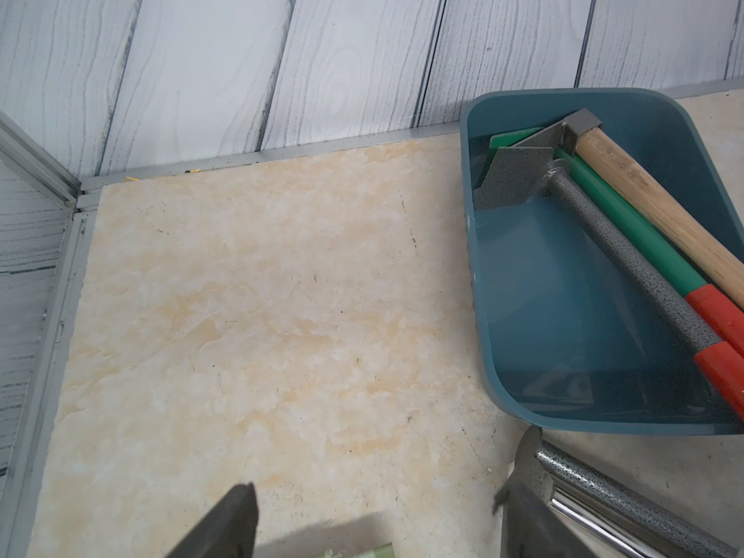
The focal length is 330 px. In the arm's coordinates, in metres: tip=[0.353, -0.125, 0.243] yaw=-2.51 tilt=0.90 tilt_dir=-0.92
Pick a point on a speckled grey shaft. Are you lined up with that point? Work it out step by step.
Speckled grey shaft: pixel (632, 265)
Spot straight below the gripper: (374, 480)
Error right in the picture ≈ 0.226 m
Error up in the picture ≈ 0.158 m
Picture right, in the arm's axes = (cos(yaw), sin(yaw)) = (cos(-2.51), sin(-2.51)) = (-0.807, -0.590)
Picture up, in the arm's axes = (-sin(yaw), cos(yaw)) = (0.590, -0.807)
Move = error right × picture right + error up × picture up = 0.226 × (-0.807, -0.590) + 0.158 × (0.590, -0.807) = (-0.089, -0.261) m
New position = tip + move = (0.353, -0.125) + (-0.089, -0.261) = (0.264, -0.386) m
Length of the move = √((-0.089)² + (-0.261)²) = 0.276 m
Lined up (within 0.02 m)? 0.276 ≥ 0.02, so no
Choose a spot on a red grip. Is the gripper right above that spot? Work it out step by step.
Red grip: pixel (719, 368)
Spot straight below the gripper: (374, 480)
Error right in the picture ≈ 0.250 m
Error up in the picture ≈ 0.069 m
Picture right, in the arm's axes = (cos(yaw), sin(yaw)) = (cos(-2.51), sin(-2.51)) = (-0.807, -0.590)
Picture up, in the arm's axes = (-sin(yaw), cos(yaw)) = (0.590, -0.807)
Move = error right × picture right + error up × picture up = 0.250 × (-0.807, -0.590) + 0.069 × (0.590, -0.807) = (-0.161, -0.203) m
New position = tip + move = (0.353, -0.125) + (-0.161, -0.203) = (0.192, -0.328) m
Length of the move = √((-0.161)² + (-0.203)²) = 0.259 m
Lined up (within 0.02 m)? 0.259 ≥ 0.02, so no
